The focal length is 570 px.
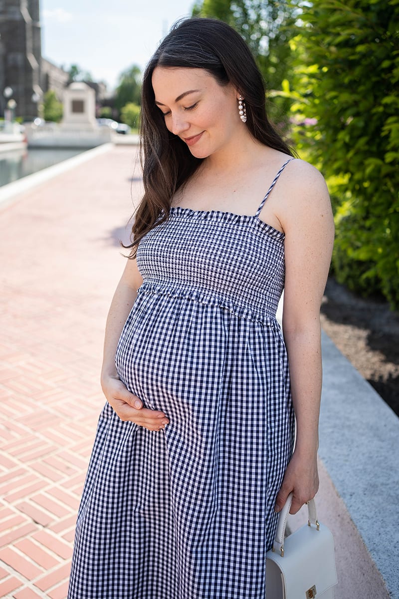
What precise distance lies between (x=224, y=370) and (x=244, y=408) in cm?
12

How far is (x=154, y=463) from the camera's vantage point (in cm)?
169

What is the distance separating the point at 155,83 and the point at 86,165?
19.0m

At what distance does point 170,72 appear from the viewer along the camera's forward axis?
1.64 m

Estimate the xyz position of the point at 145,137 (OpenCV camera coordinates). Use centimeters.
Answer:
(-18, -55, 195)

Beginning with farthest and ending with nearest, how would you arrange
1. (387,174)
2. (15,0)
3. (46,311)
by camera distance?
(15,0), (46,311), (387,174)

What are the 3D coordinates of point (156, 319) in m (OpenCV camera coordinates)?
(-0.13, 0.06, 1.68)

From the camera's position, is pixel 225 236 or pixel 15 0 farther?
pixel 15 0

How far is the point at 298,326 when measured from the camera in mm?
1667

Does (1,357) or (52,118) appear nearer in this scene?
(1,357)

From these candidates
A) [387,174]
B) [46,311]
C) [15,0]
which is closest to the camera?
[387,174]

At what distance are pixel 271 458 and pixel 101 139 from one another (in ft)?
107

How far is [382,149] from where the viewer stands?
3.25m

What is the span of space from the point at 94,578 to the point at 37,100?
201ft

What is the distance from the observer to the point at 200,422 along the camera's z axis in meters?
1.55

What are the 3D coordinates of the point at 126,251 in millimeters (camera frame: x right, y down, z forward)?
(-1028, -674, 8078)

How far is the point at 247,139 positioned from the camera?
5.86ft

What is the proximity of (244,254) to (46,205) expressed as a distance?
11.8 m

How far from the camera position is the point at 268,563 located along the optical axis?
1.63 m

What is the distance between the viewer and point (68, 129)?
37.8 metres

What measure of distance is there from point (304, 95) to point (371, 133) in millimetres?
668

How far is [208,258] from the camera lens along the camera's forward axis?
5.29ft

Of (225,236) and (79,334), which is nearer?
(225,236)
